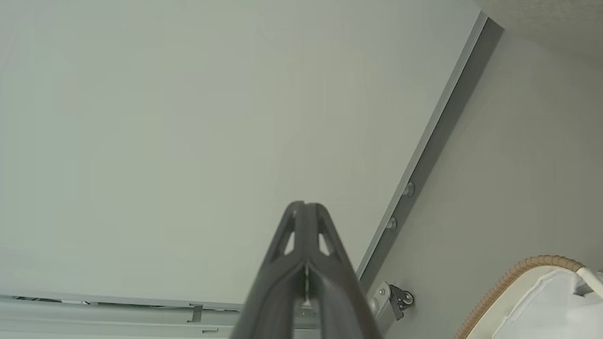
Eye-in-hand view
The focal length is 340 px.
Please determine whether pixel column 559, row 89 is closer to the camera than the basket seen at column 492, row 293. no
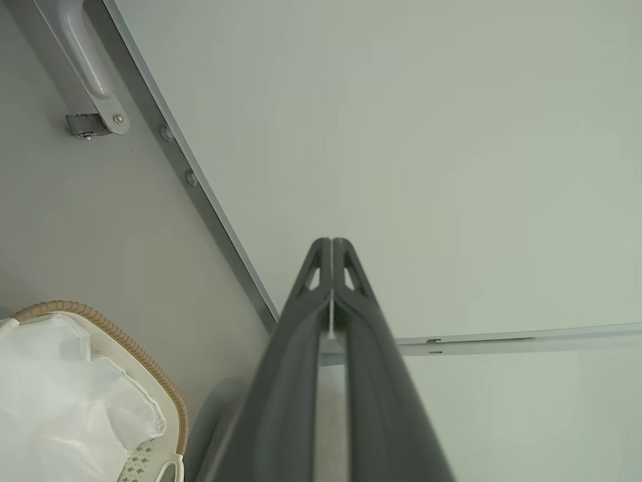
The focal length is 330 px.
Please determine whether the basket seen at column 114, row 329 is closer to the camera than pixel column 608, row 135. yes
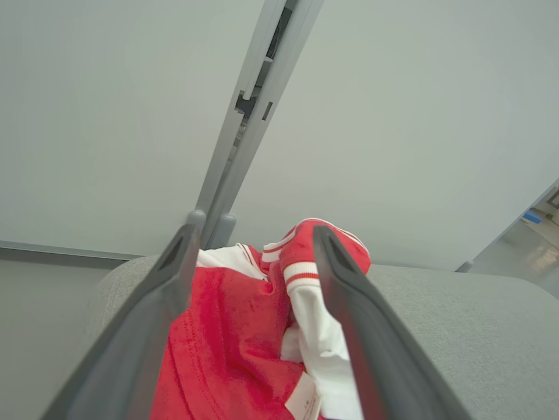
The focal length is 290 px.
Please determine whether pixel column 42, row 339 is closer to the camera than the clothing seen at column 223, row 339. no
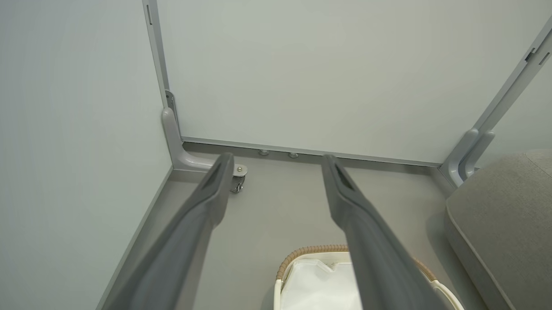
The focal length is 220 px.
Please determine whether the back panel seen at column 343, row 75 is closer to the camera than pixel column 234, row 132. yes
